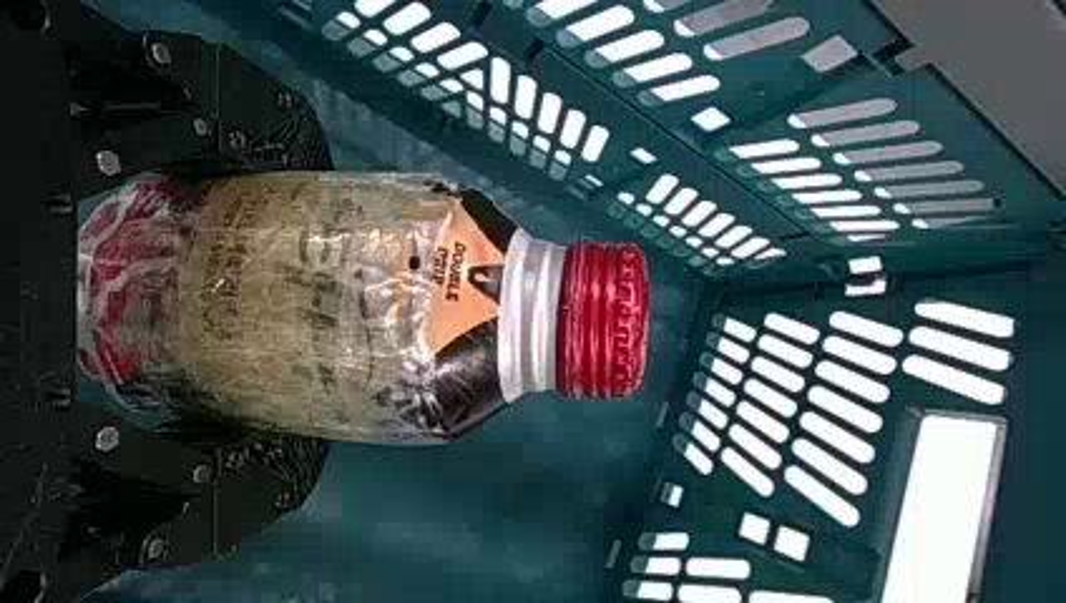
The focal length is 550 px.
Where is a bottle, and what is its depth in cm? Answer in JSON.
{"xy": [335, 307], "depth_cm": 12.2}
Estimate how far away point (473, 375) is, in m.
0.13
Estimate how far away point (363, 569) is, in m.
0.29
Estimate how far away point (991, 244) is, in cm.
21.9
